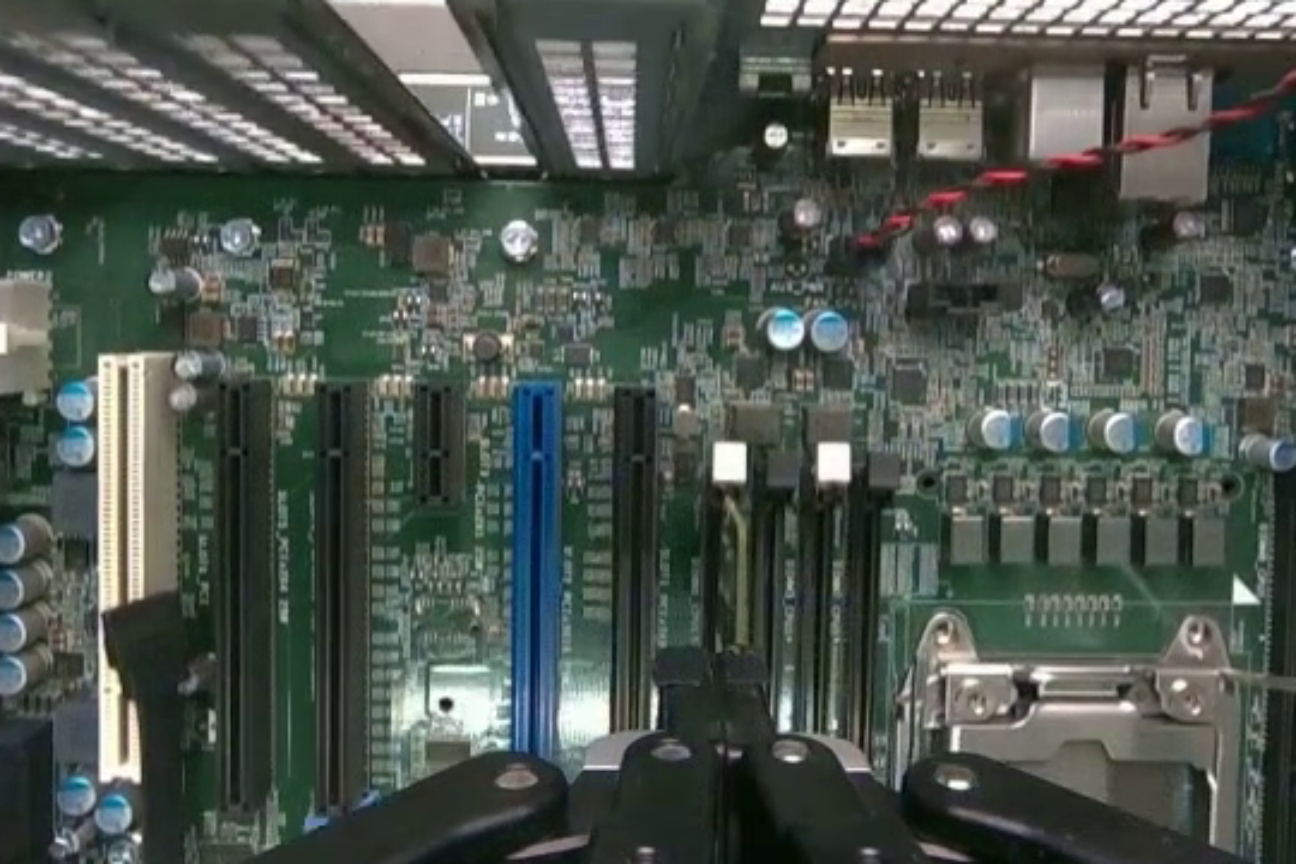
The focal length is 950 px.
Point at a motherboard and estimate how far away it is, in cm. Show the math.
Pixel: (450, 447)
Opposite edges: (16, 549), (1273, 508)
Span in pixels = sqrt((1273 - 16)^2 + (549 - 508)^2) = 1258 px
True span: about 26.9 cm
Depth = focal length * true span / span in pixels = 950 * 26.9 / 1258 = 20.3 cm
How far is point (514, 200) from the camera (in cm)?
20.1
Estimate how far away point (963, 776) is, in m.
0.096
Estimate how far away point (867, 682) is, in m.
0.204
